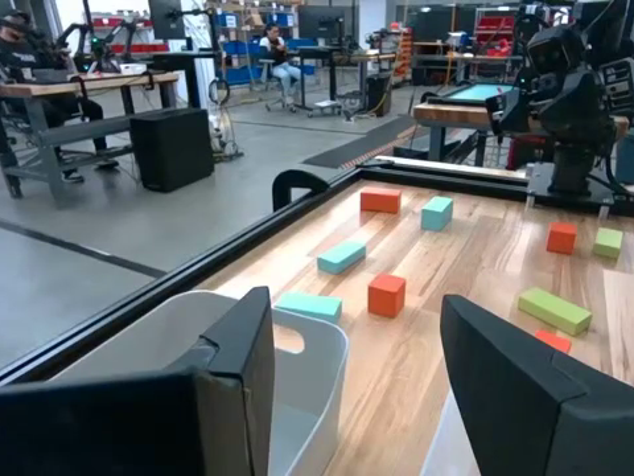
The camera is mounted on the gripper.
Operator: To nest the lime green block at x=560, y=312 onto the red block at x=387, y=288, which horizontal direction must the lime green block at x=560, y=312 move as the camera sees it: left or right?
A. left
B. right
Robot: A
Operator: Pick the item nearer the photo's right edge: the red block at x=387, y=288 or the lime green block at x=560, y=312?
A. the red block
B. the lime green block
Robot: B
